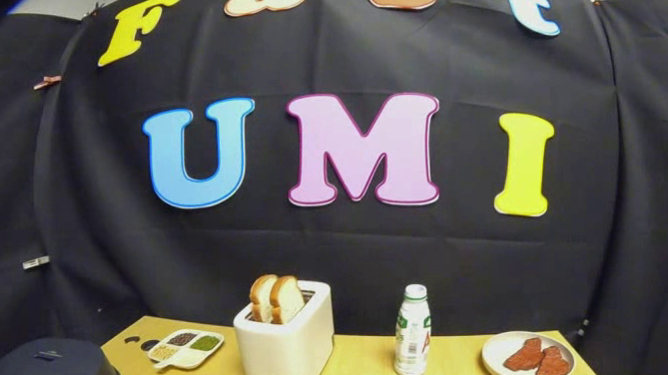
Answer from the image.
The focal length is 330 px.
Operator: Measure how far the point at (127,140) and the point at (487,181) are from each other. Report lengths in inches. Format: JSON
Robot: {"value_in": 39.6}
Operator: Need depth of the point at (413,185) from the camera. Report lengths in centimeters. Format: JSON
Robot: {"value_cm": 78.2}
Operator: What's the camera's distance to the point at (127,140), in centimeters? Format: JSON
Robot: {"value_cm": 79.5}
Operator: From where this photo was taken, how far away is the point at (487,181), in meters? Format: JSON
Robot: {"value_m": 0.769}
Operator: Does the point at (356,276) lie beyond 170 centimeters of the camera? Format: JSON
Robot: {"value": false}
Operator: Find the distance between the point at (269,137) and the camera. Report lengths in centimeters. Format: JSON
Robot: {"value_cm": 80.1}
